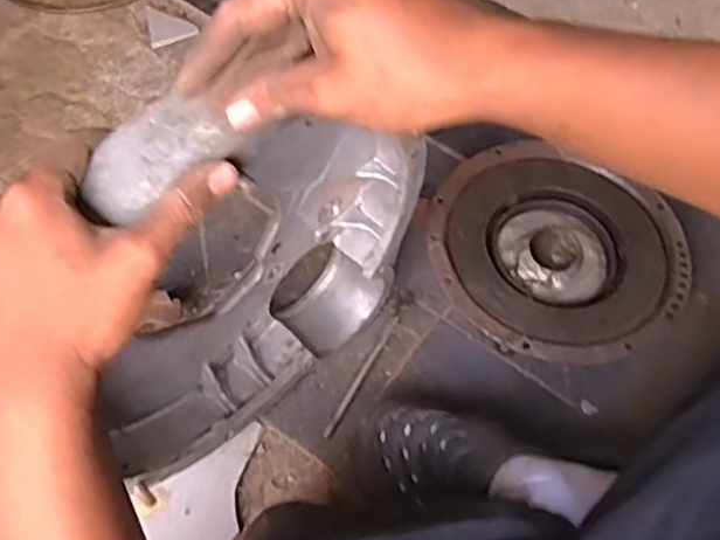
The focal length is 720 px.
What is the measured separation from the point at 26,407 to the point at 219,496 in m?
0.376

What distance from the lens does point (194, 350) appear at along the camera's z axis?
0.603 meters

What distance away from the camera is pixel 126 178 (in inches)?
14.28

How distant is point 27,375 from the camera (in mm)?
306

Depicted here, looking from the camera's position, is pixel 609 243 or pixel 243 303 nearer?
pixel 243 303

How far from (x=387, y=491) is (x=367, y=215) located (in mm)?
245

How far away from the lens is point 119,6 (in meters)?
1.000

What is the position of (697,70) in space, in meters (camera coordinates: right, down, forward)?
(0.130, -0.077, 0.280)

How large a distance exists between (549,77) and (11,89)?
2.730ft

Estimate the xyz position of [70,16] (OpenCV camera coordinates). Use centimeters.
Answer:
(-39.5, -34.6, 99.1)

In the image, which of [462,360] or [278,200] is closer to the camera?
[278,200]

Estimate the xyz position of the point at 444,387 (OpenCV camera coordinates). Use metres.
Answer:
(0.084, 0.117, 0.714)

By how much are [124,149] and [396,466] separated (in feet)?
1.230

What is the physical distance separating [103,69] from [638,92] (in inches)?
31.93

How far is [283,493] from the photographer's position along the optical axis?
0.659 m

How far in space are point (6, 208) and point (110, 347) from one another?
0.081 meters

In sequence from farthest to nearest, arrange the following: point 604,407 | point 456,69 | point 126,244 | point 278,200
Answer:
point 604,407 > point 278,200 > point 126,244 > point 456,69

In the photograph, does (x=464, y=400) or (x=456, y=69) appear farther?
(x=464, y=400)

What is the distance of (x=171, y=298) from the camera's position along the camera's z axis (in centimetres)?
71.8

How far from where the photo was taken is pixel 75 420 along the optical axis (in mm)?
308

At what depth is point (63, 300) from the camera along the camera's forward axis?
1.039ft

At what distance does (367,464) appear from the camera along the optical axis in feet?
2.073

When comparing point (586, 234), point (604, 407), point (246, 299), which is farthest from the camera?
point (586, 234)
